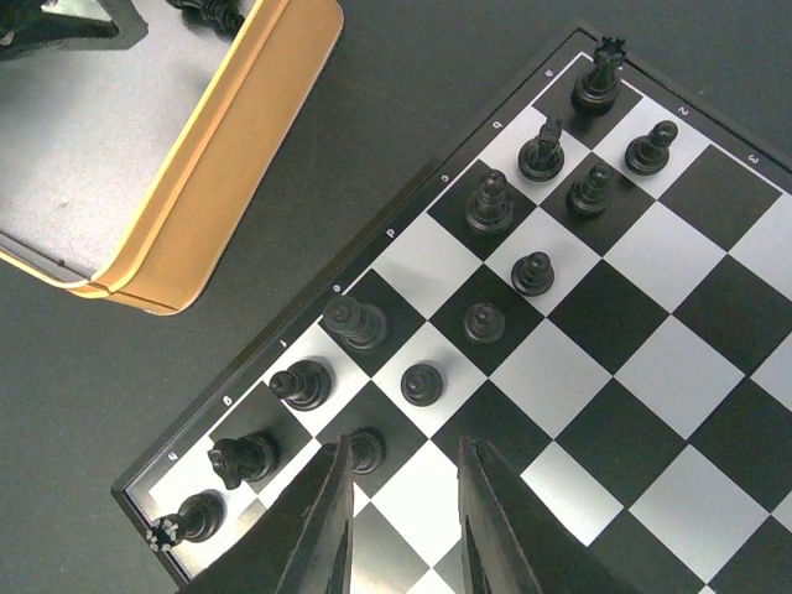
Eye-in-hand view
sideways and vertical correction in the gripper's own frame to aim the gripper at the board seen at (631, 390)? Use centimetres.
8.2 right, 3.3 down

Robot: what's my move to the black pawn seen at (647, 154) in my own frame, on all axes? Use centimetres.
9.1 right, 4.2 up, 11.5 forward

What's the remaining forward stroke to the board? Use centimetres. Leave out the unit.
7.1

